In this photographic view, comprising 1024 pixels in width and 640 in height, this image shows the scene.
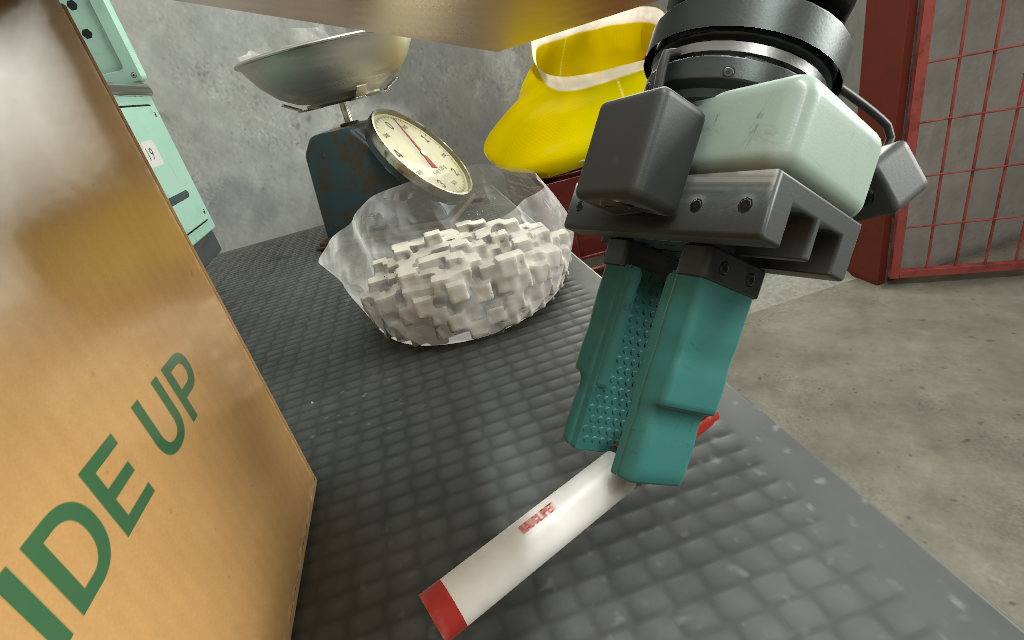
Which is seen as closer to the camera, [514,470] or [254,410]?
[254,410]

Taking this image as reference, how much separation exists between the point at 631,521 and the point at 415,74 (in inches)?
45.02

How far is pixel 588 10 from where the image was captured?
0.11 metres

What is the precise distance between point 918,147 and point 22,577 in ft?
6.58

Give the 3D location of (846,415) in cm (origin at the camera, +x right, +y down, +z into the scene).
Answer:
(80.0, 22.8, 122.7)

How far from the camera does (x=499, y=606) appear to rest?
0.19m

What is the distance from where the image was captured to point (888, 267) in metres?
1.68

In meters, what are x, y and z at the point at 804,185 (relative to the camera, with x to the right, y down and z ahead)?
(0.086, -0.039, 0.151)

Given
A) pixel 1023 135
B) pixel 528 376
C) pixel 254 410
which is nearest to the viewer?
pixel 254 410

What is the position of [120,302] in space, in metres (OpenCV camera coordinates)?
(-0.122, -0.005, 0.159)

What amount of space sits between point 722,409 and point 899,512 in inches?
39.93

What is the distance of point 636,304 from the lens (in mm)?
202

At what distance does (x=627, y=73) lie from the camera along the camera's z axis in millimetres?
847

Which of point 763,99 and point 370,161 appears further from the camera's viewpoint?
point 370,161

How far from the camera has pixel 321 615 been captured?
0.678ft

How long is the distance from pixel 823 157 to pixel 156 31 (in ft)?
4.15

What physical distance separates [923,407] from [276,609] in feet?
4.77

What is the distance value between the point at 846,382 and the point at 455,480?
4.576ft

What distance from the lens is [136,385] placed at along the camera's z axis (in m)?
0.15

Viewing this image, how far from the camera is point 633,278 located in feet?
0.64

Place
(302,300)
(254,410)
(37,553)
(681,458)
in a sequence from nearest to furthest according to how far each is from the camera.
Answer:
(37,553), (681,458), (254,410), (302,300)

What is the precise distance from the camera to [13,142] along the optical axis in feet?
0.45

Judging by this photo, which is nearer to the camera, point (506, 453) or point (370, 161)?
point (506, 453)
